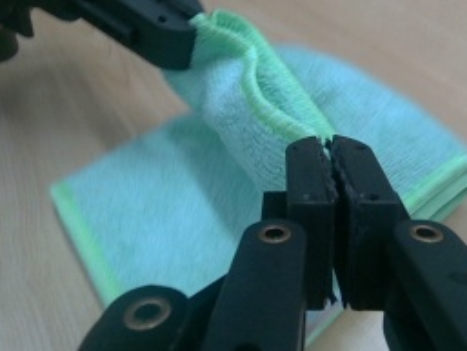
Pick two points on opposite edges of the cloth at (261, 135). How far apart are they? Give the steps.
True size ≈ 15.1 cm
Endpoints: (53, 198), (397, 94)
Size in the image = √((397 - 53)² + (198 - 94)²) = 359 px
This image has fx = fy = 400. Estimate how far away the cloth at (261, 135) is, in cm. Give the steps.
Depth = focal length · true size / size in the image = 400 · 15.1 / 359 = 16.8 cm
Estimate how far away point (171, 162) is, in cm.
17.4
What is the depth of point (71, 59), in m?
0.257
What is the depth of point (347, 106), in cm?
14.6
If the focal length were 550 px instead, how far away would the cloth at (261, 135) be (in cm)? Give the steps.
Depth = focal length · true size / size in the image = 550 · 15.1 / 359 = 23.1 cm
